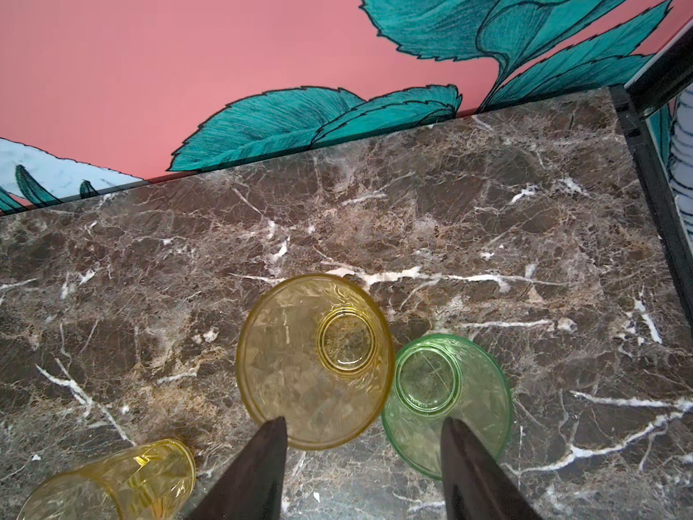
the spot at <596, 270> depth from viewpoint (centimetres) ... 26.6
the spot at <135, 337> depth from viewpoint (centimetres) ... 31.6
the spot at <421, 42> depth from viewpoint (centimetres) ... 24.4
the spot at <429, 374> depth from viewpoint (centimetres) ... 27.0
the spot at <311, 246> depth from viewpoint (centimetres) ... 30.9
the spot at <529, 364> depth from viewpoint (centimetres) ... 26.0
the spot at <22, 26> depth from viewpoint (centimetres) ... 20.2
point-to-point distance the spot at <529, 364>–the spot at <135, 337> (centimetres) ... 39.5
